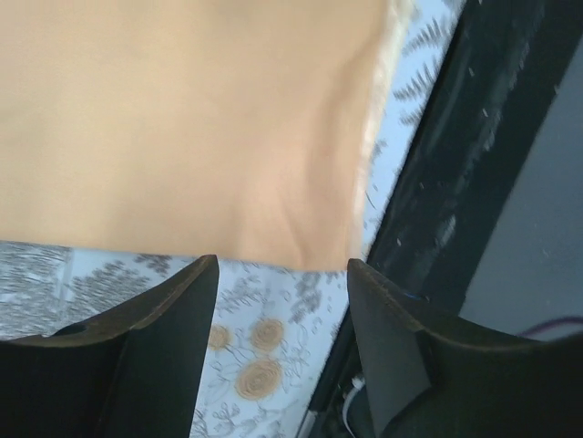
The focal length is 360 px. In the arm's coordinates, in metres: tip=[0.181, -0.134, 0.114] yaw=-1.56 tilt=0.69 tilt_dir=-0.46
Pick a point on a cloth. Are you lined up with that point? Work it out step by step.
Cloth: pixel (152, 116)
Spot straight below the gripper: (231, 211)
Offset right in the picture ~ -0.044 m
Offset up in the picture ~ 0.060 m
Picture right, in the arm's axes = (cos(yaw), sin(yaw)) = (cos(-1.56), sin(-1.56)) = (0.011, -1.000)
Picture up, in the arm's axes = (-sin(yaw), cos(yaw)) = (1.000, 0.011)
Move = offset right * picture right + offset up * picture up = -0.044 * (0.011, -1.000) + 0.060 * (1.000, 0.011) = (0.060, 0.045) m
New position = tip + move = (0.181, -0.134) + (0.060, 0.045) = (0.241, -0.089) m
Length of the move = sqrt(0.060**2 + 0.045**2) = 0.075 m
Lined up (within 0.02 m)? 0.075 >= 0.02, so no
